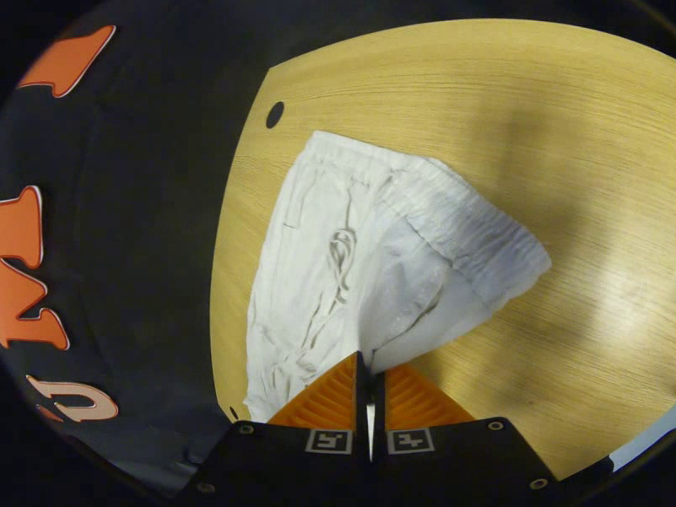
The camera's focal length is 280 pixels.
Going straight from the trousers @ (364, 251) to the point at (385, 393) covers 14.5 centimetres.
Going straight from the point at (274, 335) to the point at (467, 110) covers 36.1 centimetres.
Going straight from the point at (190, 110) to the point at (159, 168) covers 14.4 centimetres.
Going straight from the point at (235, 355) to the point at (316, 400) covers 48.7 centimetres.
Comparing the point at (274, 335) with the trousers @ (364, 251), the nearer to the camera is the trousers @ (364, 251).
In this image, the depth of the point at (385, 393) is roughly 10.0 centimetres.
